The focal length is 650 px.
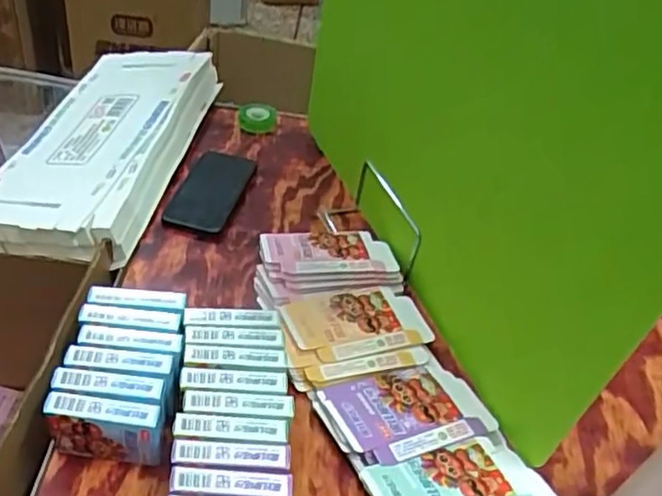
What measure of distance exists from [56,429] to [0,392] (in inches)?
21.20

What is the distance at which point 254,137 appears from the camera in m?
0.950

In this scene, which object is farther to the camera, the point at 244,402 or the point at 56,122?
the point at 56,122

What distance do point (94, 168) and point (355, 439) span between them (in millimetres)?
484

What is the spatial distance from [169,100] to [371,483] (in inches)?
23.42

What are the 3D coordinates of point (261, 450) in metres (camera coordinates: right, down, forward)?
(-0.055, 0.160, 0.494)

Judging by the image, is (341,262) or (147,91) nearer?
(341,262)

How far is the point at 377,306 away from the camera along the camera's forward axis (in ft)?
2.333

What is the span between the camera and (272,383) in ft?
1.798

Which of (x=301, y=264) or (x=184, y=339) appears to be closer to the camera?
(x=184, y=339)

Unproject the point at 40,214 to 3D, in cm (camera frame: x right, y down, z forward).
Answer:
(-33.8, -4.0, 72.5)

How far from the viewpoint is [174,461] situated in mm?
474

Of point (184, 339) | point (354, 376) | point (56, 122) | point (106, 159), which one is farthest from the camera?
point (56, 122)

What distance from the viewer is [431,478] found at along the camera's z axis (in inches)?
21.85

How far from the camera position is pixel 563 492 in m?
0.596

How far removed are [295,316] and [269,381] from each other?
0.136 m

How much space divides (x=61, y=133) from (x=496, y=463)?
2.270ft

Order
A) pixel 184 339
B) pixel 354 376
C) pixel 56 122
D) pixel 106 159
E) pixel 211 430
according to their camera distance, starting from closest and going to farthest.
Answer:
pixel 211 430 < pixel 184 339 < pixel 354 376 < pixel 106 159 < pixel 56 122

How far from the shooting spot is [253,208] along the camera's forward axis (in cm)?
84.0

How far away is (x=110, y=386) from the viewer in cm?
51.8

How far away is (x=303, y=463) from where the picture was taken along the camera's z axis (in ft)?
1.869

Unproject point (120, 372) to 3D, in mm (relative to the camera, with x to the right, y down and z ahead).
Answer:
(-181, 107, 531)

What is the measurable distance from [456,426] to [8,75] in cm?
93.1
